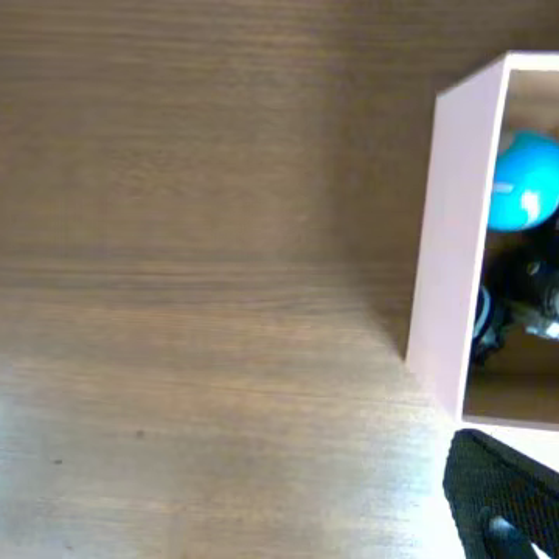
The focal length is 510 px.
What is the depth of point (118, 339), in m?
0.38
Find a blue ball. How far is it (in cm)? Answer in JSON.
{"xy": [533, 165], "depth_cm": 27.8}
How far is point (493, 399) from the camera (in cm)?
28.5
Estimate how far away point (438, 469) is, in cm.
37.0
